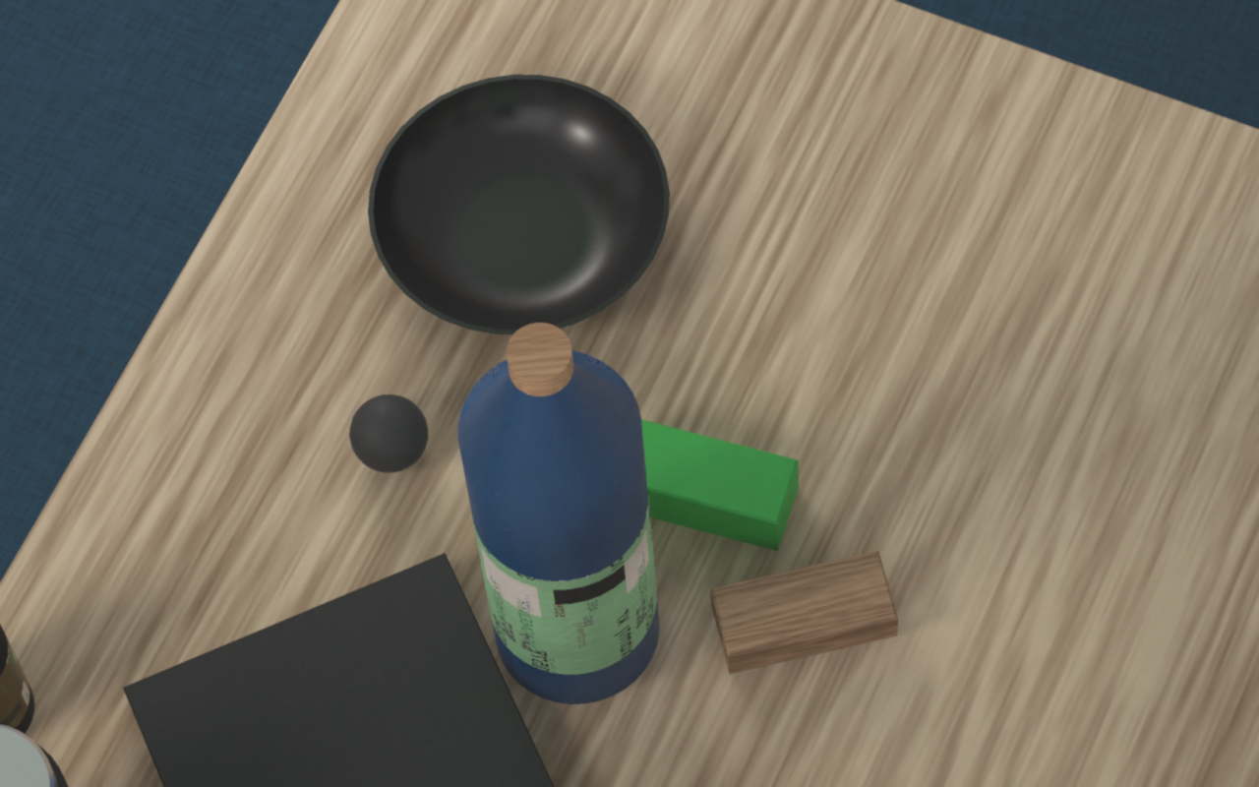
The scene depth at the block at 718,485 is 1.96 m.
From the lens, the ball at 389,433 is about 1.97 m away.
From the camera's viewpoint, the farther of the point at 574,149 and the point at 135,279 is the point at 135,279.
The distance between the lens and the bowl at 518,204 is 2.08 m.
Between the ball at 389,433 and the block at 718,485, the distance is 0.18 m.
